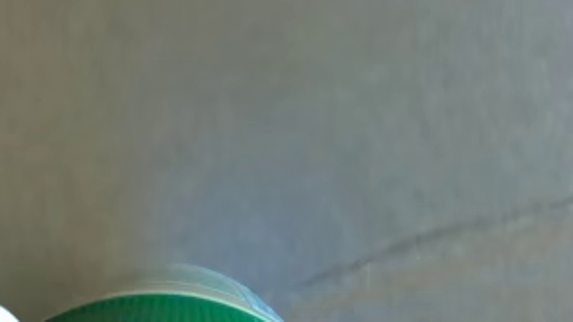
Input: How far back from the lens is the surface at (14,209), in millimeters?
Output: approx. 231 mm
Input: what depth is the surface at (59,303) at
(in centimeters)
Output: approx. 23.1 cm
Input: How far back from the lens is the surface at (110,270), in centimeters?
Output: approx. 22.8 cm
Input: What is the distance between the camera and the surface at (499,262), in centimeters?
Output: approx. 21.1 cm
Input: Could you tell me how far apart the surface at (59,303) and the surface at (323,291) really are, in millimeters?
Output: approx. 100 mm
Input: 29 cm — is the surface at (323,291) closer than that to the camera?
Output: yes
